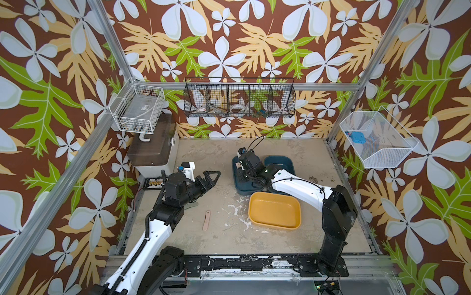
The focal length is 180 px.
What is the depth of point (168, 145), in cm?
99.9
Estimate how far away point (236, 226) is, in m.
0.868
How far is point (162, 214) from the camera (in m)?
0.542
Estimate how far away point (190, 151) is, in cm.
116.9
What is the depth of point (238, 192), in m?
0.973
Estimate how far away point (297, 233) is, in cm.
84.5
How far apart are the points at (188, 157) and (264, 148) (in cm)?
50.1
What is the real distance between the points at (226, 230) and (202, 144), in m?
0.582
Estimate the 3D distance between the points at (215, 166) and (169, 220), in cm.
58.0
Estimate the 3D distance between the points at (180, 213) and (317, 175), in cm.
82.0
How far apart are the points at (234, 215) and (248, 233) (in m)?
0.104
